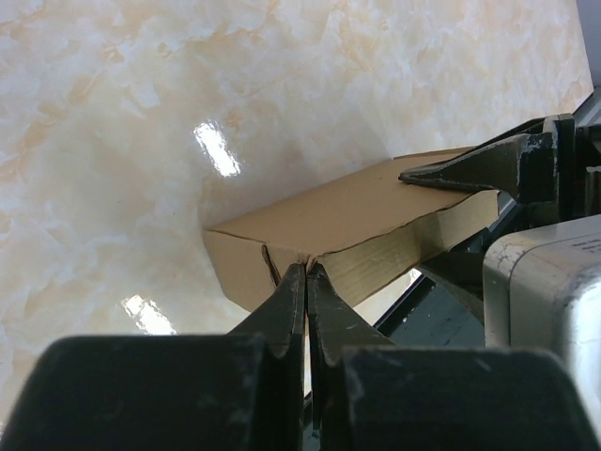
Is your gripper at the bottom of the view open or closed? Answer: Closed, or nearly so
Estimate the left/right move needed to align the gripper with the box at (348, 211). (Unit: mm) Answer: Right by 22 millimeters.
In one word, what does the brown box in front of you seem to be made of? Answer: Cardboard
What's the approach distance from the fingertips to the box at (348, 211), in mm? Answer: About 50 millimeters.
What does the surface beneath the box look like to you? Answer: It is a shiny, pale surface with a cream and beige marbled pattern.
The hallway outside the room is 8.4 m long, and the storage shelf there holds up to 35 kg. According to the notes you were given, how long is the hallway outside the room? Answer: The hallway is 8.4 m long.
